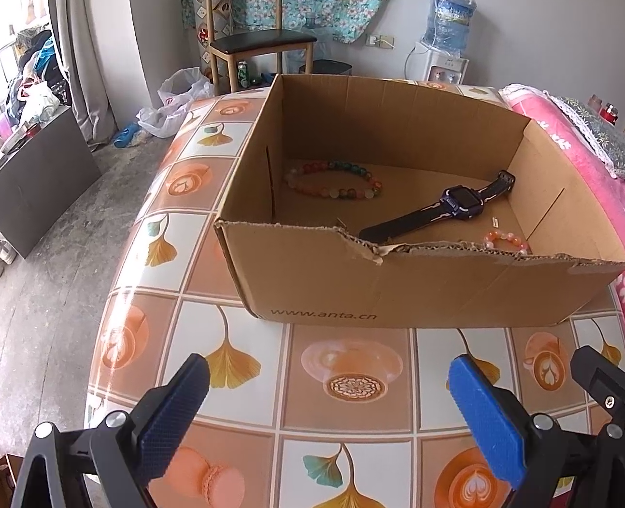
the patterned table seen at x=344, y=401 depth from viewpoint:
188 millimeters
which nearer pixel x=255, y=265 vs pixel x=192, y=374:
Pixel x=192, y=374
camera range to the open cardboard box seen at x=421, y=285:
164 millimeters
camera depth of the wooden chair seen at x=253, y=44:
950 millimeters
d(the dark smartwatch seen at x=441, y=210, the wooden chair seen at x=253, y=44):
1094 millimeters
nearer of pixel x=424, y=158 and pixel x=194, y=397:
Pixel x=194, y=397
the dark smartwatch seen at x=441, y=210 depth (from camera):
289 millimeters
